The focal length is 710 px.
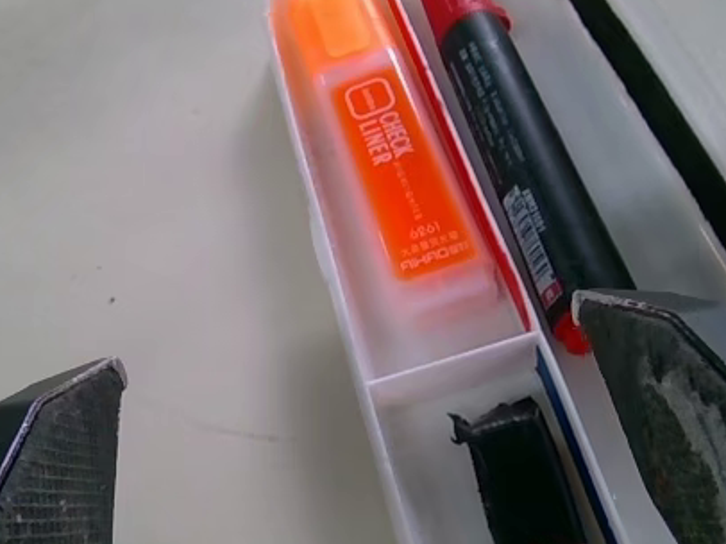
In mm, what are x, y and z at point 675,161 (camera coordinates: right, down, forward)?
(74, -26, 180)

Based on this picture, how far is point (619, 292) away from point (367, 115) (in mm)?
91

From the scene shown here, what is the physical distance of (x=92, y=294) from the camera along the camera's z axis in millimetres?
192

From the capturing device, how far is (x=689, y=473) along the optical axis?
0.08m

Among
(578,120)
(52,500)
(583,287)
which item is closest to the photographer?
(52,500)

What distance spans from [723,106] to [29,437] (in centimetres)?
16.9

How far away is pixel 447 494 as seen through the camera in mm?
148

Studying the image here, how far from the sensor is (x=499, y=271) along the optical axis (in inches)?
6.20

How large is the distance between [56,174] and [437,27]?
123mm

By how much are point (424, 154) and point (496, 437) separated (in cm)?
6.7

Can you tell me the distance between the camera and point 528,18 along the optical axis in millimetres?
215

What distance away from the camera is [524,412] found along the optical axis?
0.459ft

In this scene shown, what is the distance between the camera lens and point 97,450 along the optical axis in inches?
3.52

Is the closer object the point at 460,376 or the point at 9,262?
the point at 460,376

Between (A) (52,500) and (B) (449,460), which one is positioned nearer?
(A) (52,500)

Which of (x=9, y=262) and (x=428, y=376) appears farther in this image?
(x=9, y=262)

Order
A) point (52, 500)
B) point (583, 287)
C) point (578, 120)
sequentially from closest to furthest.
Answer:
point (52, 500)
point (583, 287)
point (578, 120)

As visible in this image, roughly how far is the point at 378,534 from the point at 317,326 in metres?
0.05

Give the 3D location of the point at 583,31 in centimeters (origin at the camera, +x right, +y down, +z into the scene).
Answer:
(6.0, -6.6, 20.7)

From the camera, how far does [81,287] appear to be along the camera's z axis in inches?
7.62

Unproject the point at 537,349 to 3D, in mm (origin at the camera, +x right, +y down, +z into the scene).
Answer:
(36, 16, 149)

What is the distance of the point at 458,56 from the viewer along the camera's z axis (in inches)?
7.16

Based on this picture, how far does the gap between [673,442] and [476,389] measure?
0.238 ft
